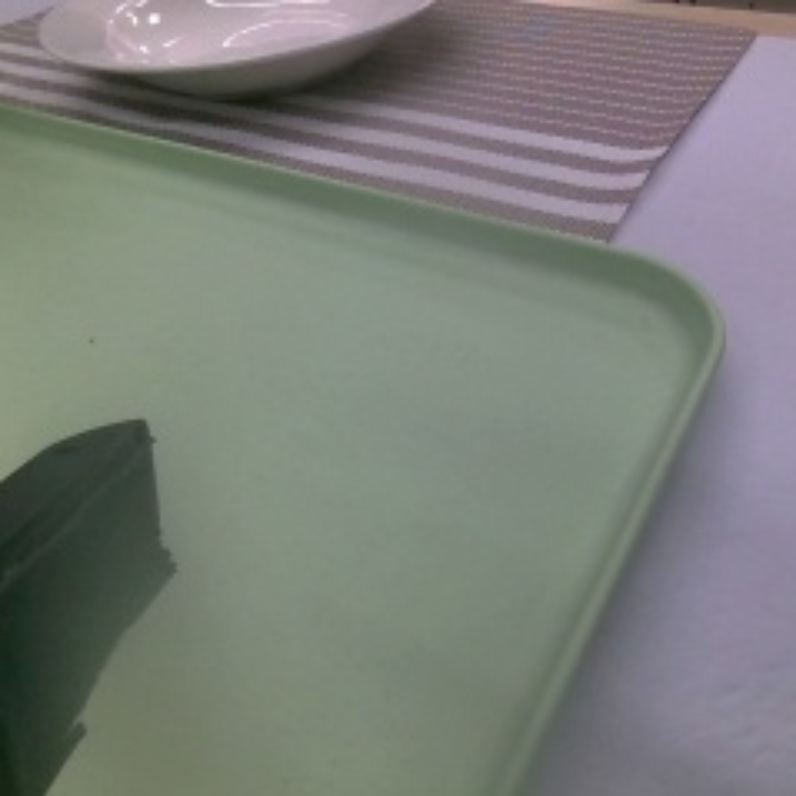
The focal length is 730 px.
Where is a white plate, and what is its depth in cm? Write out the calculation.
Position in the image: (118, 34)
Opposite edges: (44, 48), (371, 48)
Size in the image = 371 - 44 = 327 px
True size ≈ 15.1 cm
Depth = focal length × true size / size in the image = 730 × 15.1 / 327 = 33.7 cm
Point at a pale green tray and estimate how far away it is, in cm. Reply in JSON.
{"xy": [414, 374], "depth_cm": 19.7}
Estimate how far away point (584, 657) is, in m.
0.141
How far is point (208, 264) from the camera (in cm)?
24.0
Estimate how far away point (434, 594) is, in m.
0.151
